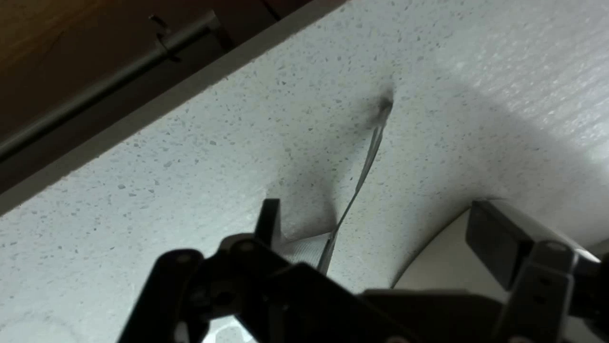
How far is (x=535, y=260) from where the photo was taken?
0.105 m

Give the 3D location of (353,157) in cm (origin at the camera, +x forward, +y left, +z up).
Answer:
(31.2, -4.2, 1.3)

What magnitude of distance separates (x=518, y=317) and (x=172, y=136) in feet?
0.748

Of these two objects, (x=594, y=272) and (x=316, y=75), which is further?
(x=316, y=75)

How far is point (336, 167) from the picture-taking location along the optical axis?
313mm

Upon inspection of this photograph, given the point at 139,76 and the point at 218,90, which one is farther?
the point at 139,76

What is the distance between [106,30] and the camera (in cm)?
28.5

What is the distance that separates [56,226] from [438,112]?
0.322m

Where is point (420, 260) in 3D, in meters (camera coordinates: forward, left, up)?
(0.433, -0.141, -0.109)

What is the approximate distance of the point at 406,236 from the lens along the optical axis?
16.25 inches

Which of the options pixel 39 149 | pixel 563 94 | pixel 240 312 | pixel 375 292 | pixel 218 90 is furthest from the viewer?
pixel 563 94

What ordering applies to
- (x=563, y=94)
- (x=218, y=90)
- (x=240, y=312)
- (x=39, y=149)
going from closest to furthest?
(x=240, y=312)
(x=218, y=90)
(x=39, y=149)
(x=563, y=94)

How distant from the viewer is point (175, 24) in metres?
0.283

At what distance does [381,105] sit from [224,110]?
0.416ft

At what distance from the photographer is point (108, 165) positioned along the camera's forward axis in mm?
244

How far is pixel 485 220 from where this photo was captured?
14.5cm

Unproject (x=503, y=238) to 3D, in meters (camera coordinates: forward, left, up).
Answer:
(0.132, -0.074, -0.025)

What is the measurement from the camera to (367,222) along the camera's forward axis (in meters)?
0.375

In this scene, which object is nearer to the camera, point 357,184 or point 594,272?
point 594,272

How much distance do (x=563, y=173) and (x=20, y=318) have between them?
605 millimetres

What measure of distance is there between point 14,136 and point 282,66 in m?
0.222

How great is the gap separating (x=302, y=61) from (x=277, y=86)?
0.024m

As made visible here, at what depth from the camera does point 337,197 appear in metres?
0.336
